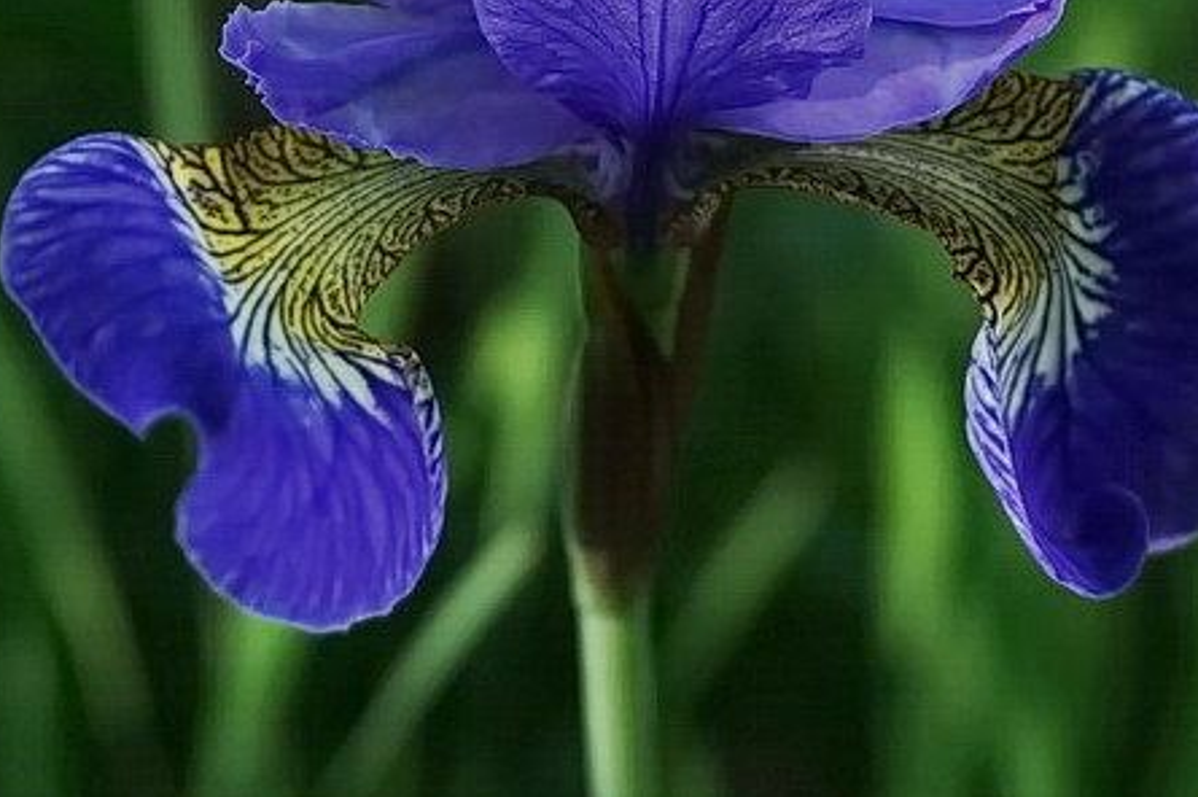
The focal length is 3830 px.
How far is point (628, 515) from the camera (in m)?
0.22
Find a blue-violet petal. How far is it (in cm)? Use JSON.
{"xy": [254, 348], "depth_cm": 21.7}
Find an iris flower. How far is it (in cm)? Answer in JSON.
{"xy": [642, 84], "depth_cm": 22.5}
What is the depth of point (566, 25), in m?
0.22
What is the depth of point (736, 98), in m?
0.22
